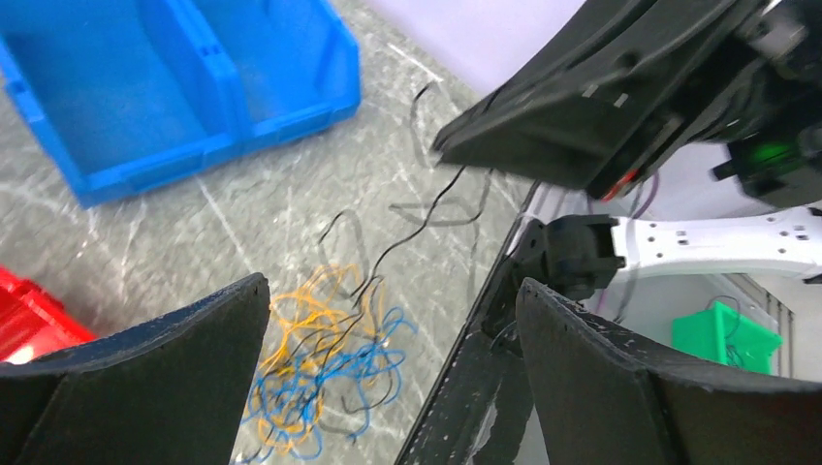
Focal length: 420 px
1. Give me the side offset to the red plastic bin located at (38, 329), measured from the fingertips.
30.6 cm to the left
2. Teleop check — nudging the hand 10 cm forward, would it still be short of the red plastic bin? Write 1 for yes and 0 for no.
0
